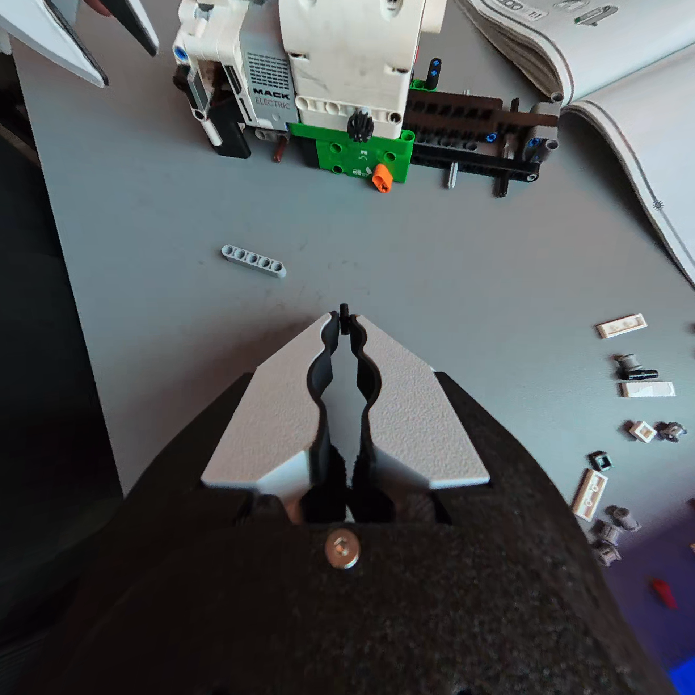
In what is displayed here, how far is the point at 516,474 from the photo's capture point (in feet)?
0.215

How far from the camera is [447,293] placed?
17.3cm

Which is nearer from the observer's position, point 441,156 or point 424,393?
point 424,393

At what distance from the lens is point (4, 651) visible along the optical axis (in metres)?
0.164

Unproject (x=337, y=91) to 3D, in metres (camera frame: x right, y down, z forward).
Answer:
(-0.005, -0.122, 0.139)

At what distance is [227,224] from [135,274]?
0.211 feet

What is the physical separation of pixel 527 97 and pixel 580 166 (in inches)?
2.40

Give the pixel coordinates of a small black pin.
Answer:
(343, 317)

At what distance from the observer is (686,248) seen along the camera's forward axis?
0.558 ft

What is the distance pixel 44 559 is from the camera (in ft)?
0.539

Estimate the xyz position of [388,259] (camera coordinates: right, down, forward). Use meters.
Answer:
(0.025, -0.054, 0.178)

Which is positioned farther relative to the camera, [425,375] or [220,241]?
[220,241]

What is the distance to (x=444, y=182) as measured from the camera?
0.615ft

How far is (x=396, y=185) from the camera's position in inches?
7.41

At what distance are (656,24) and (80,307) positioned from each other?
0.396 metres

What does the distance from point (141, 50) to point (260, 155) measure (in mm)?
133

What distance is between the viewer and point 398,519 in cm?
5.7

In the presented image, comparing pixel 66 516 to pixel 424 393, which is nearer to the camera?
pixel 424 393
